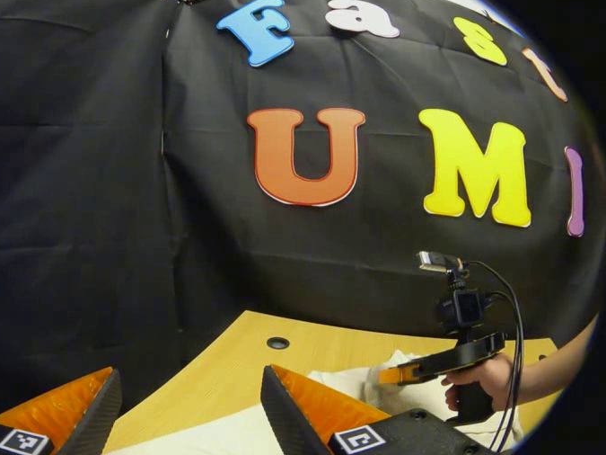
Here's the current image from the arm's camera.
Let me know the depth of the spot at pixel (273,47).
687 mm.
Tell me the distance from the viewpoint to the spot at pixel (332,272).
724 mm.
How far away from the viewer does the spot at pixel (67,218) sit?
508 mm.
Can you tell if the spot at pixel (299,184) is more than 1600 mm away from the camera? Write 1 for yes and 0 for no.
0
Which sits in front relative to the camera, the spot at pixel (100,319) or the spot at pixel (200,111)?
The spot at pixel (100,319).
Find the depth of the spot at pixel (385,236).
692 mm.
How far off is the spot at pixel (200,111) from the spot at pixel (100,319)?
719 mm.
